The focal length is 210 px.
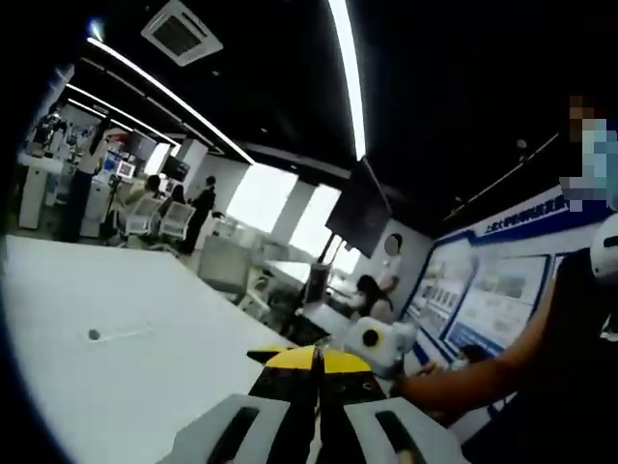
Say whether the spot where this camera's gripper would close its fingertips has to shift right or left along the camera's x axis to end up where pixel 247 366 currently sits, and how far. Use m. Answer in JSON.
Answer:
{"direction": "left", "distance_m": 0.222}

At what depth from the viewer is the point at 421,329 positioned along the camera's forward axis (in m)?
2.693

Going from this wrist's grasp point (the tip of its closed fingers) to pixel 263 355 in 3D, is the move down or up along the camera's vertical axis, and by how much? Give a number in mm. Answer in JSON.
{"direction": "down", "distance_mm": 67}

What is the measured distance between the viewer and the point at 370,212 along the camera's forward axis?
3.543 ft

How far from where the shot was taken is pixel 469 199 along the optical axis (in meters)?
2.604

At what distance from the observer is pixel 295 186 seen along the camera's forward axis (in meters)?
5.083

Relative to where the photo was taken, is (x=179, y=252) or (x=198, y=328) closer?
(x=198, y=328)

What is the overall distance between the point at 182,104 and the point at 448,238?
18.750 ft

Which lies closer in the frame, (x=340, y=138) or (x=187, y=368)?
(x=187, y=368)

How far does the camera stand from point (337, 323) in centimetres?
105.2

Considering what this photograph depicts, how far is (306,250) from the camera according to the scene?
489.8 cm

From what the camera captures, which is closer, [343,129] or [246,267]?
[246,267]

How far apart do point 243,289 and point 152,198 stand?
5.685 ft

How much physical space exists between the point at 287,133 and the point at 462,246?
3.694 metres

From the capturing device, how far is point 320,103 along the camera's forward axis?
225.6 centimetres

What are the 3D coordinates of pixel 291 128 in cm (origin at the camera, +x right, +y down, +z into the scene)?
(-50.6, -222.3, 314.6)

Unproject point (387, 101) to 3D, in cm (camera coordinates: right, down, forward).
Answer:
(75.1, -165.6, 170.6)

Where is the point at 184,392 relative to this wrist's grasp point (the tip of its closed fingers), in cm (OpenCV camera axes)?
(-31.0, 27.5, 18.8)

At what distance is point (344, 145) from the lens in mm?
3176

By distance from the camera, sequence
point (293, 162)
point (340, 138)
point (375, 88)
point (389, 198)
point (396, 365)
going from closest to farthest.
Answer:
point (396, 365), point (375, 88), point (340, 138), point (389, 198), point (293, 162)

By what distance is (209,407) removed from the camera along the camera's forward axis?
1.038ft

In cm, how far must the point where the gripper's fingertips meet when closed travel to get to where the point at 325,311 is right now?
107.1

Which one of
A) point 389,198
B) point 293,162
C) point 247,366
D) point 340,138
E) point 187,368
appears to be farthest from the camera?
point 293,162

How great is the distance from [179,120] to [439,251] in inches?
267.45

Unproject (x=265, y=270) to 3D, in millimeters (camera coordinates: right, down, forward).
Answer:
(-651, 211, 2389)

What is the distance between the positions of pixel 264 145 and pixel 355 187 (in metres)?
4.281

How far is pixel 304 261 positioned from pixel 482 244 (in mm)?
3703
